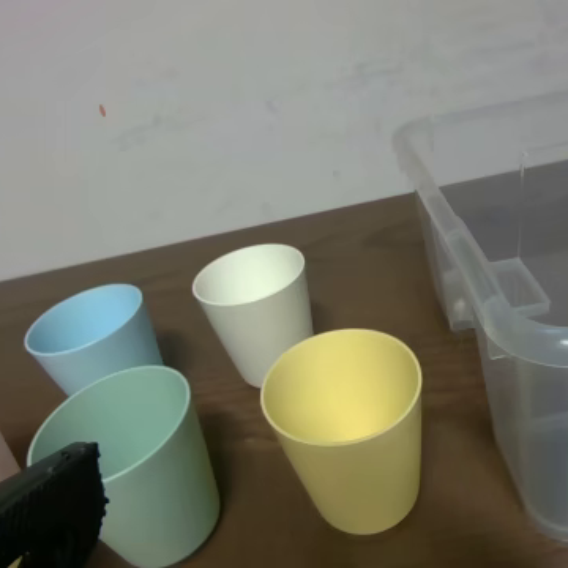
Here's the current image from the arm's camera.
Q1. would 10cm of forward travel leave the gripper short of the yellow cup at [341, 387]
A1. yes

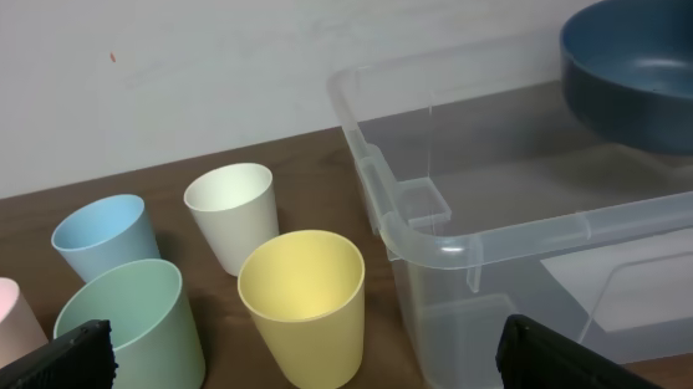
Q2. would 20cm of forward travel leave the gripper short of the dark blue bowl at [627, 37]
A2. yes

